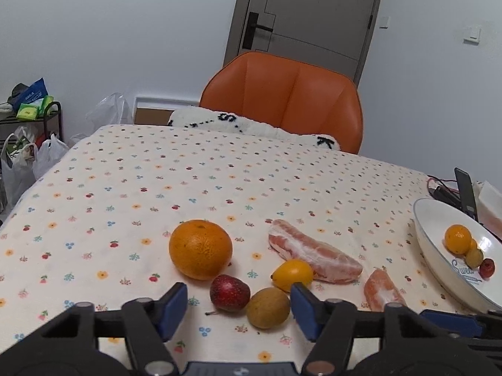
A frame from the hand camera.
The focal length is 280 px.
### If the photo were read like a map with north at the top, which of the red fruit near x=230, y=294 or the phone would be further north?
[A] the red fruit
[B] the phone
B

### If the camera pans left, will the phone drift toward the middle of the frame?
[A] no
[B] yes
A

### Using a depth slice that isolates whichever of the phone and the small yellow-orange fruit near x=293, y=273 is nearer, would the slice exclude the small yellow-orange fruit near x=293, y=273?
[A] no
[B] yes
A

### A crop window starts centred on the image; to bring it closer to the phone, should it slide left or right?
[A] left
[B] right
B

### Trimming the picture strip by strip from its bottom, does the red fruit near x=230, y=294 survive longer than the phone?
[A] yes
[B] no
B

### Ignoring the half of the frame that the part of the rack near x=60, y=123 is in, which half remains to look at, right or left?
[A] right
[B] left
A

